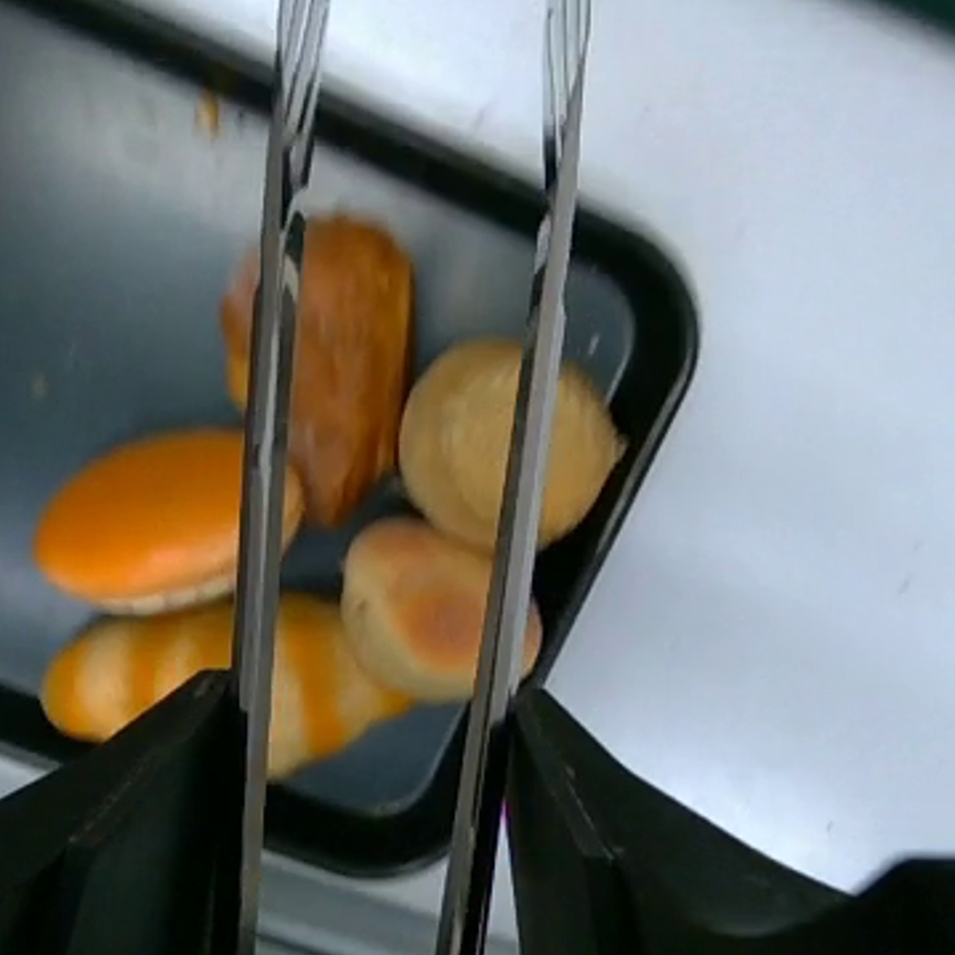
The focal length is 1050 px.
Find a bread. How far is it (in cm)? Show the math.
Pixel: (413, 605)
Opposite edges: (402, 690), (423, 523)
Span in the image = √((423 - 402)² + (690 - 523)²) = 168 px
Actual span ≈ 5.3 cm
Depth = focal length · actual span / span in the image = 1050 · 5.3 / 168 = 33.1 cm
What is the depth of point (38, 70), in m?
0.32
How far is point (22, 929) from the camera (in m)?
0.07
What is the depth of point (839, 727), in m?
0.39
